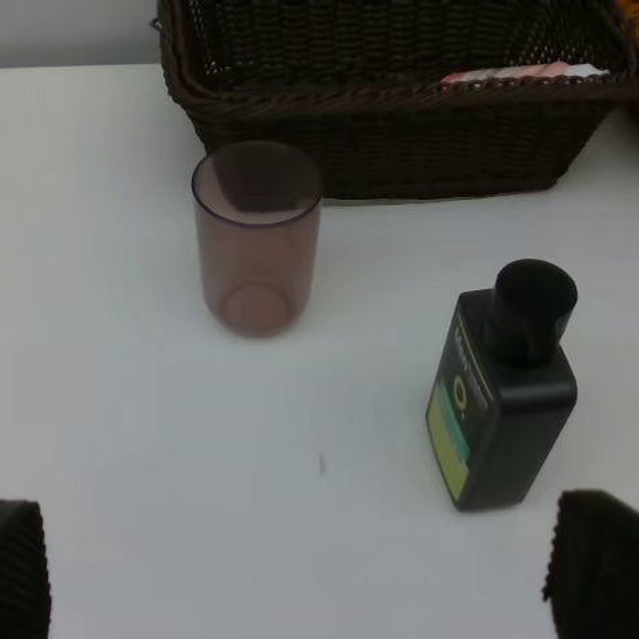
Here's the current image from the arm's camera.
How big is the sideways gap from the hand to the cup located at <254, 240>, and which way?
Left 12 mm.
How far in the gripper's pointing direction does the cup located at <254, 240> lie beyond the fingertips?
Around 286 mm.
